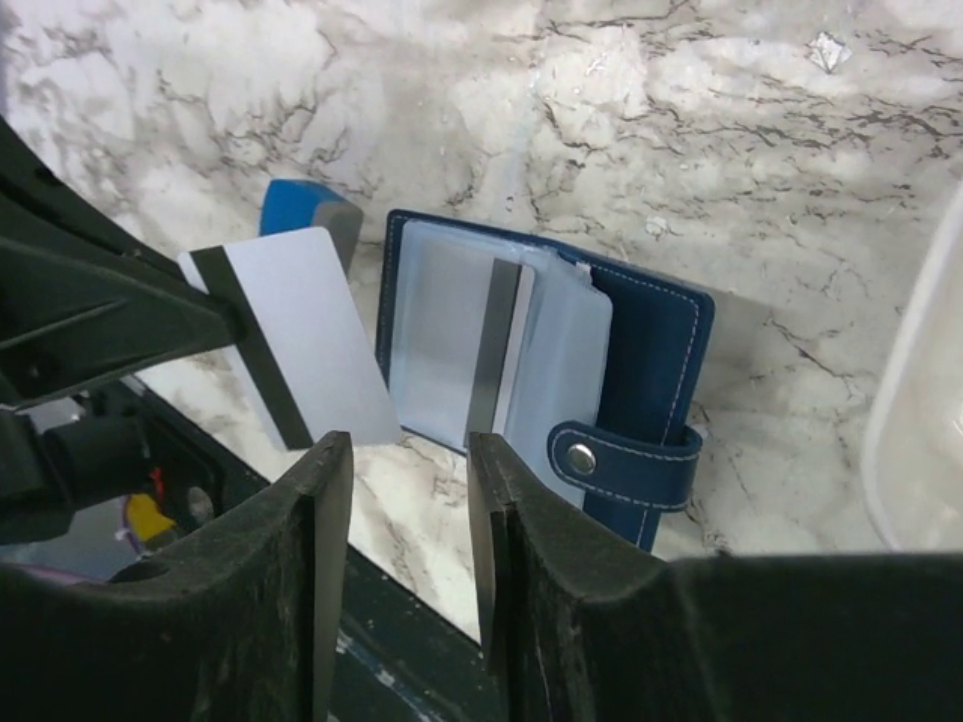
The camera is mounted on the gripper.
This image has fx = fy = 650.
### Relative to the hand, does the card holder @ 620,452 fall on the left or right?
Right

